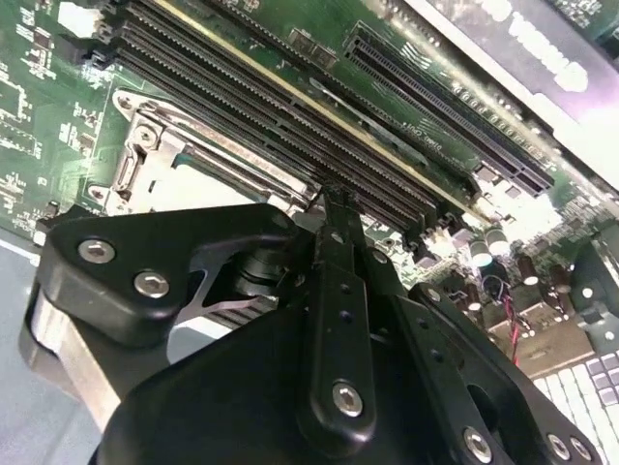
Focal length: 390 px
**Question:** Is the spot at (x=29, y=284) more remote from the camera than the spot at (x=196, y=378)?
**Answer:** yep

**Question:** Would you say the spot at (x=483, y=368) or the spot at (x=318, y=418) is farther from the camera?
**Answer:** the spot at (x=483, y=368)

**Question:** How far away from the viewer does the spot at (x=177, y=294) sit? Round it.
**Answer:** 3 in

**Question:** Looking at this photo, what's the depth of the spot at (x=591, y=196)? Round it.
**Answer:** 6 in

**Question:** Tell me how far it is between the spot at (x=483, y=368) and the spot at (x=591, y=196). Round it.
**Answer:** 4 in

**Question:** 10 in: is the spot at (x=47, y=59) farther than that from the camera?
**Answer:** nope

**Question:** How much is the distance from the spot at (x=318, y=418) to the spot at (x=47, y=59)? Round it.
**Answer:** 6 in

